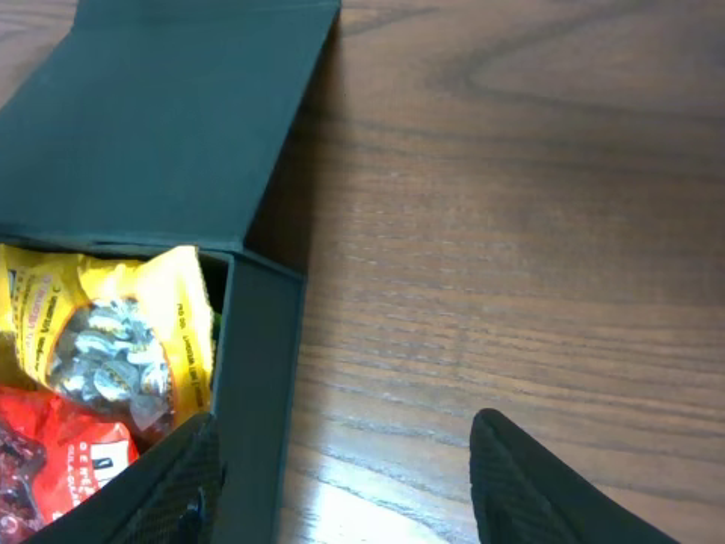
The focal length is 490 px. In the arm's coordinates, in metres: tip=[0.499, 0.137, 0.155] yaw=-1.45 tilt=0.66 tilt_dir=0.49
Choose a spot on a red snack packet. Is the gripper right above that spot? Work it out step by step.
Red snack packet: pixel (32, 454)
Spot straight below the gripper: (426, 395)
Gap right in the image ≈ -0.172 m
Gap up in the image ≈ -0.026 m
Image right, in the arm's axes = (cos(yaw), sin(yaw)) = (cos(-1.45), sin(-1.45)) = (0.121, -0.993)
Image up, in the arm's axes = (-sin(yaw), cos(yaw)) = (0.993, 0.121)
Move = gap right × image right + gap up × image up = -0.172 × (0.121, -0.993) + (-0.026) × (0.993, 0.121) = (-0.047, 0.168) m
Target = tip + move = (0.499, 0.137) + (-0.047, 0.168) = (0.452, 0.305) m
Length of the move = √((-0.047)² + 0.168²) = 0.174 m
Lined up (within 0.02 m)? 0.174 ≥ 0.02, so no
